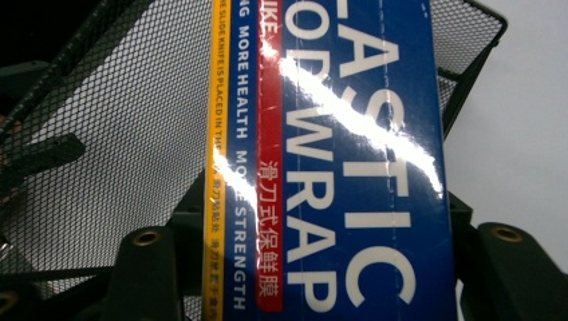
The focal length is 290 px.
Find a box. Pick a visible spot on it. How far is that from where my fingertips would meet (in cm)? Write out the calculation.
Where the fingertips would meet: pixel (306, 177), depth ≈ 11.2 cm
Box: pixel (328, 237), depth ≈ 7.3 cm
Ahead = object depth − fingertip depth = 7.3 − 11.2 = -3.9 cm
Right of the fingertips ≈ 0.3 cm
Down from the fingertips ≈ 1.3 cm
Straight-line distance = √(ahead² + right² + down²) = √((-3.9)² + 0.3² + 1.3²) = 4.1 cm
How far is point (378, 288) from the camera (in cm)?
7.1
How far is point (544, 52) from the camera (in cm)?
25.6
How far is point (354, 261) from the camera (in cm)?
7.2
